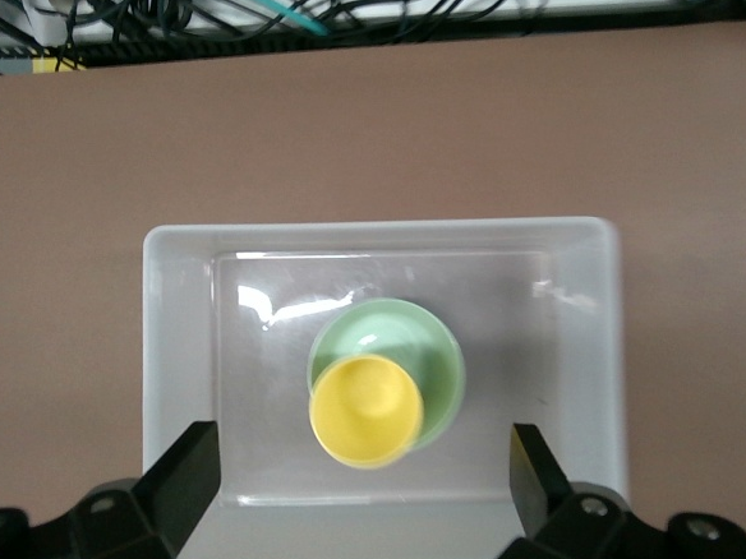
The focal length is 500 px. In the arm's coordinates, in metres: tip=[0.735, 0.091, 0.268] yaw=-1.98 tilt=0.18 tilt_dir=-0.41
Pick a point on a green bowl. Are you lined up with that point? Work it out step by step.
Green bowl: pixel (394, 328)
Going straight down, the gripper lands at: (382, 378)
Gap right in the picture ≈ 0.008 m
Gap up in the picture ≈ 0.033 m
Picture right, in the arm's axes = (cos(yaw), sin(yaw)) = (cos(-1.98), sin(-1.98)) = (-0.398, -0.917)
Picture up, in the arm's axes = (-sin(yaw), cos(yaw)) = (0.917, -0.398)
Move = gap right * picture right + gap up * picture up = 0.008 * (-0.398, -0.917) + 0.033 * (0.917, -0.398) = (0.027, -0.020) m
New position = tip + move = (0.735, 0.091) + (0.027, -0.020) = (0.762, 0.071) m
Distance to move = sqrt(0.027^2 + (-0.020)^2) = 0.034 m
Lined up (within 0.02 m)? 0.034 >= 0.02, so no
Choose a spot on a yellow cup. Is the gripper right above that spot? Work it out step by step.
Yellow cup: pixel (364, 402)
Going straight down, the gripper lands at: (382, 378)
Gap right in the picture ≈ -0.013 m
Gap up in the picture ≈ -0.018 m
Picture right, in the arm's axes = (cos(yaw), sin(yaw)) = (cos(-1.98), sin(-1.98)) = (-0.398, -0.917)
Picture up, in the arm's axes = (-sin(yaw), cos(yaw)) = (0.917, -0.398)
Move = gap right * picture right + gap up * picture up = -0.013 * (-0.398, -0.917) + (-0.018) * (0.917, -0.398) = (-0.011, 0.019) m
New position = tip + move = (0.735, 0.091) + (-0.011, 0.019) = (0.724, 0.110) m
Distance to move = sqrt((-0.011)^2 + 0.019^2) = 0.022 m
Lined up (within 0.02 m)? 0.022 >= 0.02, so no
